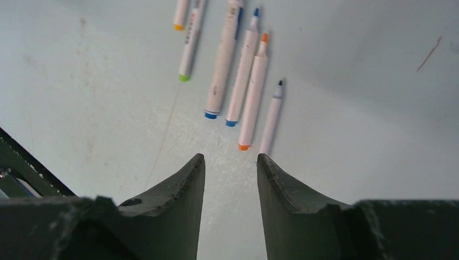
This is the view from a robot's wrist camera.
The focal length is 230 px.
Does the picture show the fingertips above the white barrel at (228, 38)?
no
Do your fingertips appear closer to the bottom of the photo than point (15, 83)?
yes
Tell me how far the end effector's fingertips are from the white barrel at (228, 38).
12.2 cm
